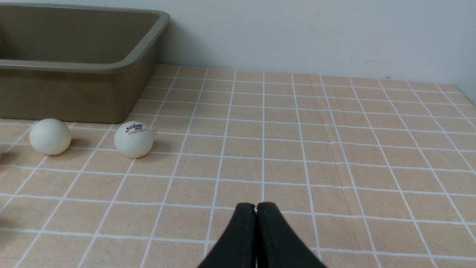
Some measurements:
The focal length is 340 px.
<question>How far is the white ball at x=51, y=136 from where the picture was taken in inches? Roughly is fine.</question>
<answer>approx. 14 inches</answer>
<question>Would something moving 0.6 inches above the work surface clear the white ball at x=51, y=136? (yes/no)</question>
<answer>no</answer>
